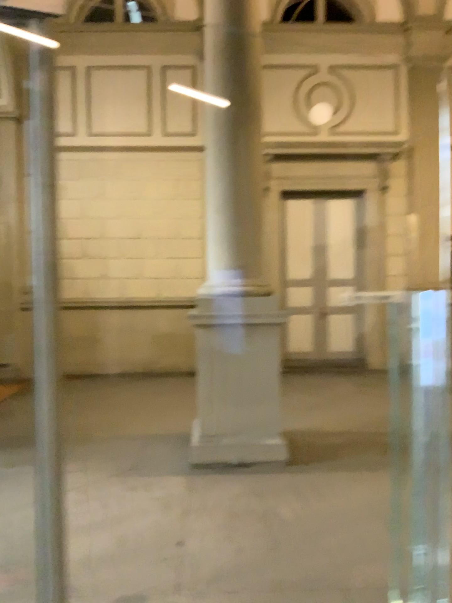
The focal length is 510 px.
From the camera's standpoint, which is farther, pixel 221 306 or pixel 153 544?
pixel 221 306

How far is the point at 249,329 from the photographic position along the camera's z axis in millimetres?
4402

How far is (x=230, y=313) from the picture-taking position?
14.4 ft

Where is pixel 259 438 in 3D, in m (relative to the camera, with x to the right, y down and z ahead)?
(0.28, 1.21, 4.42)

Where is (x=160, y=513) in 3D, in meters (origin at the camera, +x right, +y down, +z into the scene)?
(-0.45, 1.45, 3.45)

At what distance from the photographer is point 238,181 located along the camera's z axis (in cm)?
450

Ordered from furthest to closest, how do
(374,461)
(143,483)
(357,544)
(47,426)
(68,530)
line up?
(374,461) → (143,483) → (68,530) → (357,544) → (47,426)

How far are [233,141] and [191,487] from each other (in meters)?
2.93

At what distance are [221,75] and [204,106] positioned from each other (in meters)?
0.29

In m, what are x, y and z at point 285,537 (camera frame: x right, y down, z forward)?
(0.36, 1.46, 3.12)

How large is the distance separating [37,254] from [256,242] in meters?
3.28

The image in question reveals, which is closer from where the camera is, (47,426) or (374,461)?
(47,426)

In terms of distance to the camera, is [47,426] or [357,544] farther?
[357,544]

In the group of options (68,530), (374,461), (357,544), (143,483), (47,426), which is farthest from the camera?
(374,461)

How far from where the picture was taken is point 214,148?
449 centimetres

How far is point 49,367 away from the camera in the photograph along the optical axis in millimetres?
1424

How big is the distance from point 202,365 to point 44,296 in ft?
10.1

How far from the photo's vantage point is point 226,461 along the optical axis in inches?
171

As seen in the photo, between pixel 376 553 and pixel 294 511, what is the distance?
0.70 meters

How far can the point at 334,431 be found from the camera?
493 centimetres

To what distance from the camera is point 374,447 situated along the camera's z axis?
15.1 feet

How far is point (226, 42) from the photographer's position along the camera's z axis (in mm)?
4406

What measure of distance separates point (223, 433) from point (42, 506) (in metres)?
3.11
